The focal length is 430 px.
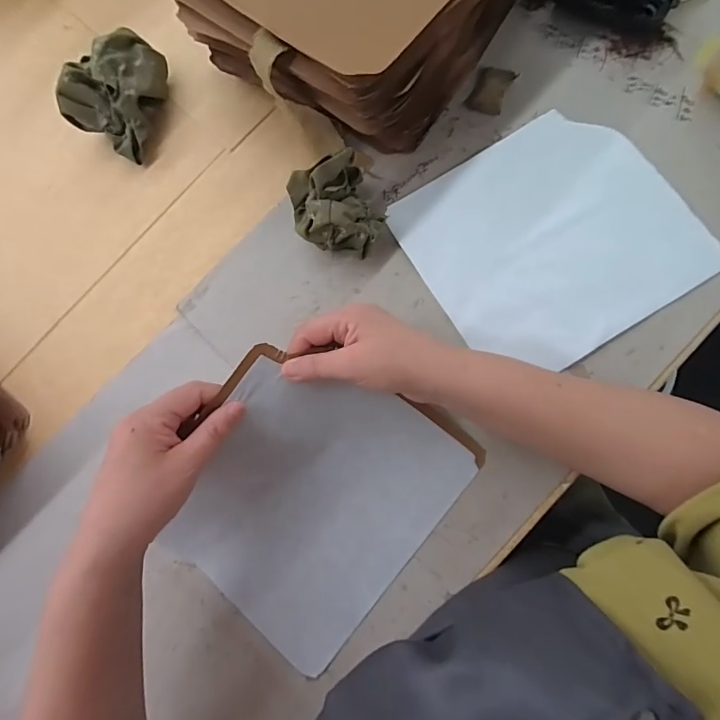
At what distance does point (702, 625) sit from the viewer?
0.620 feet

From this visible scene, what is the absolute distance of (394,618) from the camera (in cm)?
35.8

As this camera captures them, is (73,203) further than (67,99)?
Yes

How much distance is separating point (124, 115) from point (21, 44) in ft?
0.691

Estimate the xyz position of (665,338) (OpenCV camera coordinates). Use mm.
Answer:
(260, -19, 359)

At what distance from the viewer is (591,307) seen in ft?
1.194

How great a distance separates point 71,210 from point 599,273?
0.532m

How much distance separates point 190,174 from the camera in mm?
443

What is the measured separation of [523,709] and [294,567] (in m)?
0.212

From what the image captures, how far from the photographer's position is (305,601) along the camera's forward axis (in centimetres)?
37.2

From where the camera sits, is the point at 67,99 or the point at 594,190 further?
the point at 67,99

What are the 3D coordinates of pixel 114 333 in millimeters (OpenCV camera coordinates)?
(-245, -27, 431)

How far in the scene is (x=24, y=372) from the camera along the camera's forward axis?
0.439 m

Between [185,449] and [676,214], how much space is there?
44.2 cm

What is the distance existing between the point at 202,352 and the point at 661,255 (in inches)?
16.56

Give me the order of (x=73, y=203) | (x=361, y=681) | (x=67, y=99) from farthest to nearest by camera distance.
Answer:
1. (x=73, y=203)
2. (x=67, y=99)
3. (x=361, y=681)

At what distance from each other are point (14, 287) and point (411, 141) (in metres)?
0.442

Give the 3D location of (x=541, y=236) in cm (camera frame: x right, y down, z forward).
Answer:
(16.3, -11.1, 38.0)

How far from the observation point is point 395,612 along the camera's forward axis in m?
0.359

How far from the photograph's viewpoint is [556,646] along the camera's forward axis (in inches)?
9.00

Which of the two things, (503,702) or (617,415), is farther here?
(617,415)

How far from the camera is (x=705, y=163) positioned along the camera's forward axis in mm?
381

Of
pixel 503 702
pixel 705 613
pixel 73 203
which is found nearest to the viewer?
pixel 705 613
